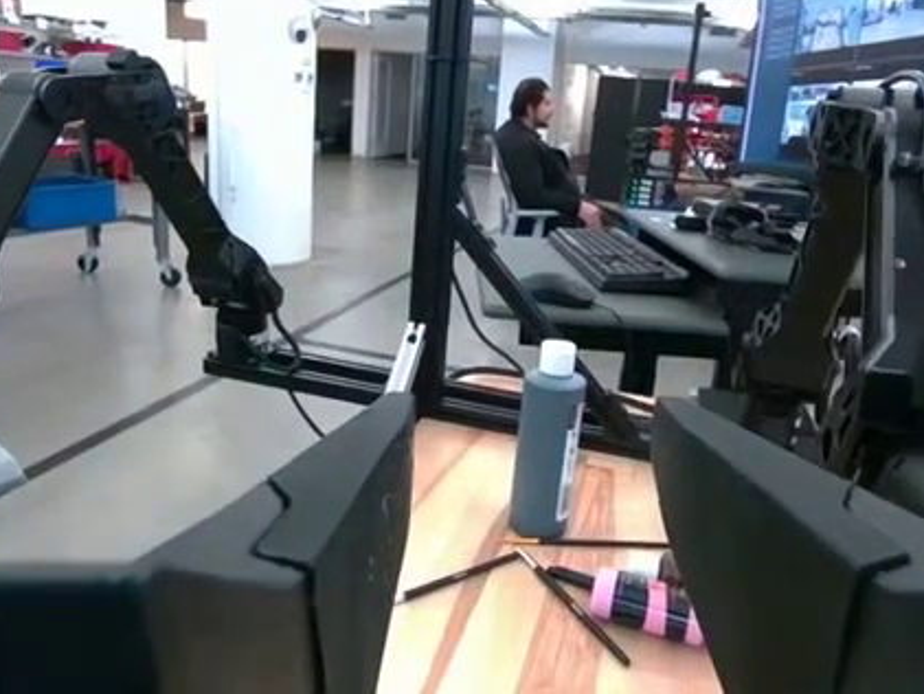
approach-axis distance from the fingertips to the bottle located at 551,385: 0.396 metres
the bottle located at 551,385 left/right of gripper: Right
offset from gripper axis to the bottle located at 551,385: 0.054 metres to the right; 0.198 metres down
